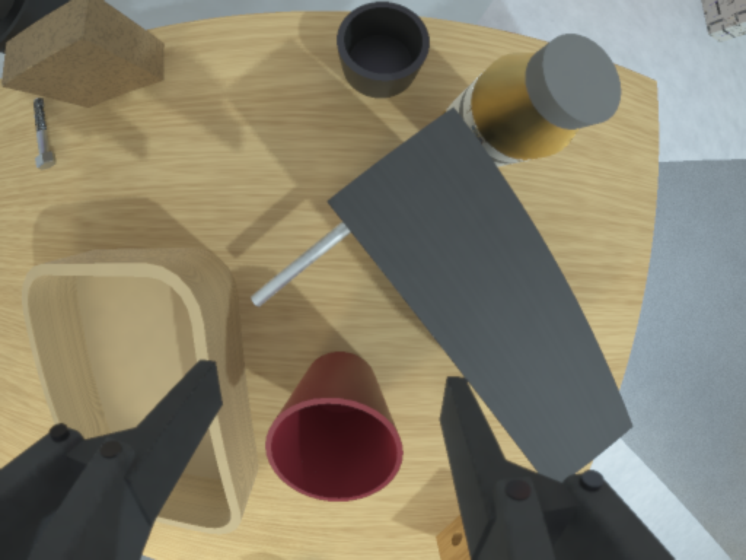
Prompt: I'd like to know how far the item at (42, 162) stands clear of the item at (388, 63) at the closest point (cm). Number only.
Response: 22.4

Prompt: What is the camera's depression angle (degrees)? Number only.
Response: 77

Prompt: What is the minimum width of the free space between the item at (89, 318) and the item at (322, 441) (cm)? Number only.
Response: 3.4

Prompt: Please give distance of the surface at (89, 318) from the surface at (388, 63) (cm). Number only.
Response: 28.0

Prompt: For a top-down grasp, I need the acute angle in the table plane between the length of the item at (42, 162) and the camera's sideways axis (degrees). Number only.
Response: 74

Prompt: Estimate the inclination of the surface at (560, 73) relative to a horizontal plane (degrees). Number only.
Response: 0

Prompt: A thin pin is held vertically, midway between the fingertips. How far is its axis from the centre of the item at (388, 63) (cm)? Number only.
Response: 13.7

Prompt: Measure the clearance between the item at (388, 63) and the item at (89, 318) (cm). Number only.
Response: 13.4

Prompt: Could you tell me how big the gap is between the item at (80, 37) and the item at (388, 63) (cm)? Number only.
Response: 12.0

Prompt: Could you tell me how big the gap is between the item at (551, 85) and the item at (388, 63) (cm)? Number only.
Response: 2.5

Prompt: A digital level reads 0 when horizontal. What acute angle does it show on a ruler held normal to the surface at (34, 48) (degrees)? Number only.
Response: 90

